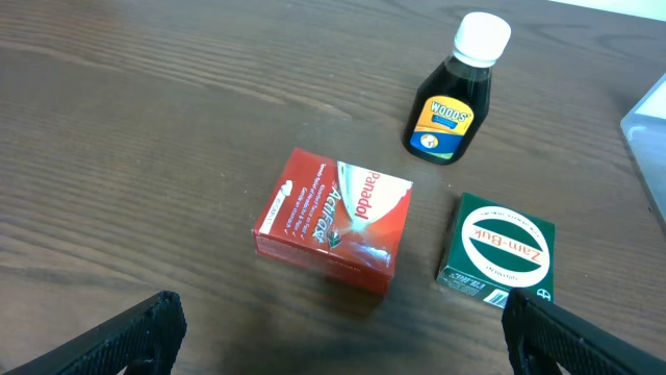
Which side of the smooth white cap at pixel (484, 30) do I nudge, right or left, so it ends up closer to the middle of the image?
Answer:
right
Laying a cloth over one half of the frame, right or left, which half leaves the green Zam-Buk box at pixel (497, 258) covered?
Answer:
right
If the image is read out row by row starting from the top, is the smooth white cap at pixel (484, 30) reached after the bottle at pixel (452, 102)?
Answer:
no
